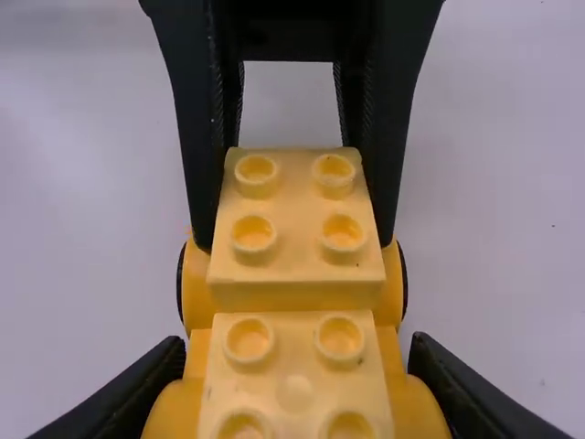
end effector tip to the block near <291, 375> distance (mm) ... 34
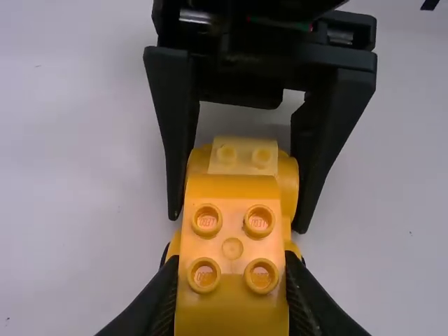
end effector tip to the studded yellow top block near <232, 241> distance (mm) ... 15
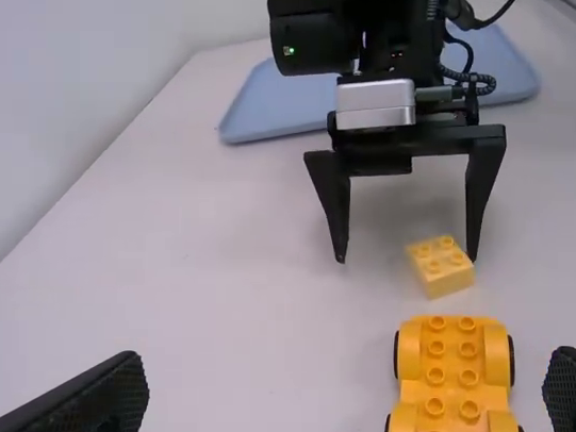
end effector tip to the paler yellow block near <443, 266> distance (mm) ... 186
